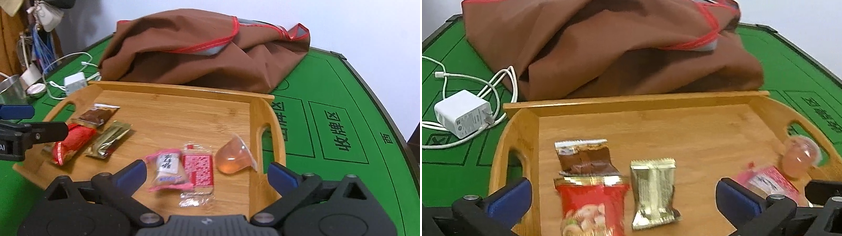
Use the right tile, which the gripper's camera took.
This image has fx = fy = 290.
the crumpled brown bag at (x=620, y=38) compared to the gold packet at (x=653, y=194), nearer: The gold packet
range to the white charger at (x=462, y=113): 29.1cm
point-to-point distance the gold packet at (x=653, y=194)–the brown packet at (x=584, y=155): 7.6cm
